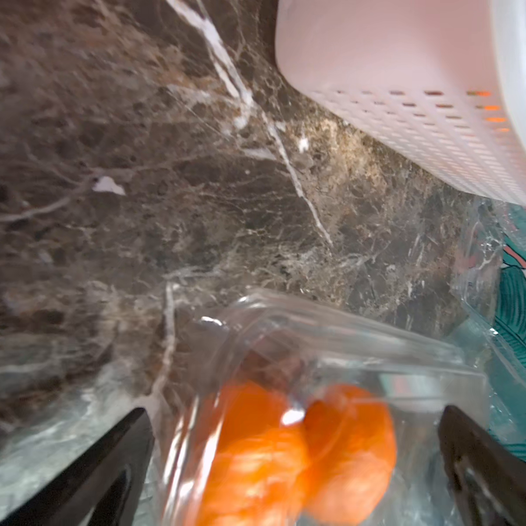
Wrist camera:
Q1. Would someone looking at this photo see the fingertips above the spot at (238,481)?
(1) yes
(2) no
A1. 1

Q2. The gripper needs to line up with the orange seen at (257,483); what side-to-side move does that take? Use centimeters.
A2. Left 1.3 centimeters.

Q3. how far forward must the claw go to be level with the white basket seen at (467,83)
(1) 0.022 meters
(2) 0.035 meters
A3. 2

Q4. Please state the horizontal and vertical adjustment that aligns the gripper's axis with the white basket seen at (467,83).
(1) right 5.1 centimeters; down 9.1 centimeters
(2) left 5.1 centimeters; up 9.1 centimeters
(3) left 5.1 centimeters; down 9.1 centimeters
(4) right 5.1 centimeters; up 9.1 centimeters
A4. 4

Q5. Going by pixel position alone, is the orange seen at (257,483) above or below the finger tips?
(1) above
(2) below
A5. 2

